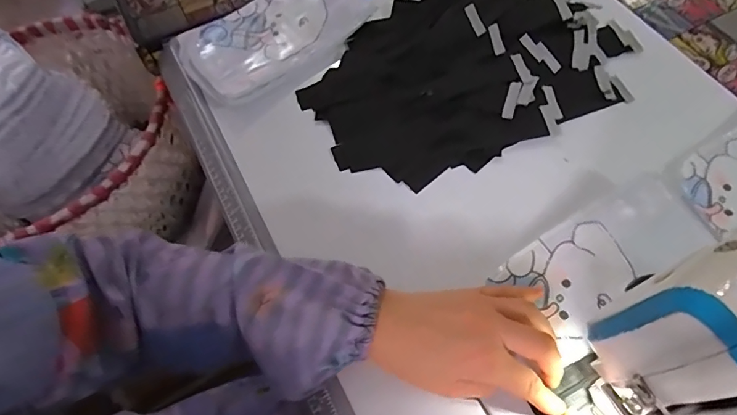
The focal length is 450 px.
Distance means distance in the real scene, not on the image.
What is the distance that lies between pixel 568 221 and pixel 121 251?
37.0 cm

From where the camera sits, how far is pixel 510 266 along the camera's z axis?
0.39 meters

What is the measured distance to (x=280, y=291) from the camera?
339 millimetres

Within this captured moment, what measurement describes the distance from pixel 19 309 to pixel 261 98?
11.72 inches

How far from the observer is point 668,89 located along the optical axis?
0.47 meters

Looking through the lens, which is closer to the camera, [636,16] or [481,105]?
[481,105]

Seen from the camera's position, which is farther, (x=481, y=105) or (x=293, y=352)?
(x=481, y=105)

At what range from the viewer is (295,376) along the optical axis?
0.33 metres

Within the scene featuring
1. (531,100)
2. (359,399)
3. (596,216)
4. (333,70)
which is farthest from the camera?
(333,70)

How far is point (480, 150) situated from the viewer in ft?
1.47

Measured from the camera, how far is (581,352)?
35.8 cm

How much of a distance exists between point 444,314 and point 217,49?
1.320 ft

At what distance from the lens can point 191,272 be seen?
340mm

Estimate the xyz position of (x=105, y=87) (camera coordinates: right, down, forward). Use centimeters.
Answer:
(-47.5, -21.6, 82.8)

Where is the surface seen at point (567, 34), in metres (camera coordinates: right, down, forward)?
(0.216, -0.187, 0.479)

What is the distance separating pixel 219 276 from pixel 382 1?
38.6 cm

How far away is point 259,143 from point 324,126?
7.1cm

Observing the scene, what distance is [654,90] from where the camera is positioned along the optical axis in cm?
47.2

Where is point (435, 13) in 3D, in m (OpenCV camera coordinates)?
(0.076, -0.221, 0.508)

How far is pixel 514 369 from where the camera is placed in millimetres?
309

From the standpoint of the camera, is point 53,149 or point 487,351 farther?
point 53,149

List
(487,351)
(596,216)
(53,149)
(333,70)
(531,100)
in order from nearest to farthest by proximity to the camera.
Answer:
(487,351) < (596,216) < (531,100) < (333,70) < (53,149)

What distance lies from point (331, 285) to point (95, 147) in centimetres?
60.0
